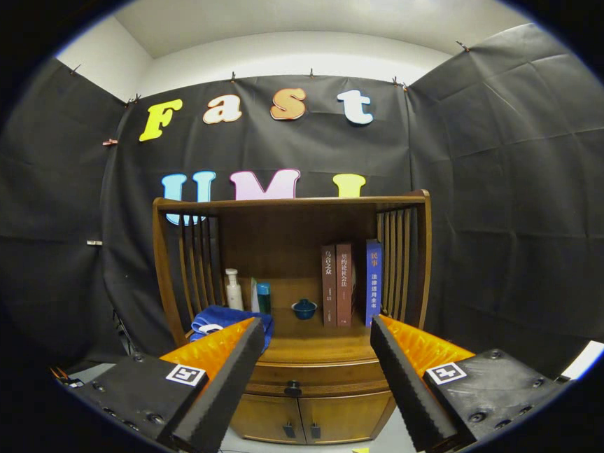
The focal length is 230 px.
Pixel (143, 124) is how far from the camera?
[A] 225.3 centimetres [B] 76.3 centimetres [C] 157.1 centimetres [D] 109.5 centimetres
D
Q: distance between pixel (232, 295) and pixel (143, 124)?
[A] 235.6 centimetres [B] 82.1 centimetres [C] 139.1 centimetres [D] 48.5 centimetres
C
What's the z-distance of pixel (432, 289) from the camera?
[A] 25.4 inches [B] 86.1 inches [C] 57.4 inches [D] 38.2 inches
D
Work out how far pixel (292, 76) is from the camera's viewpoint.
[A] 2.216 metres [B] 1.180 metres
B
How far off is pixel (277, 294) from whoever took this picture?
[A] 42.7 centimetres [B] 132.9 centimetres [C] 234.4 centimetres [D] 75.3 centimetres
D
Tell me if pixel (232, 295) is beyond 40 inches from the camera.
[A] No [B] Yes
A
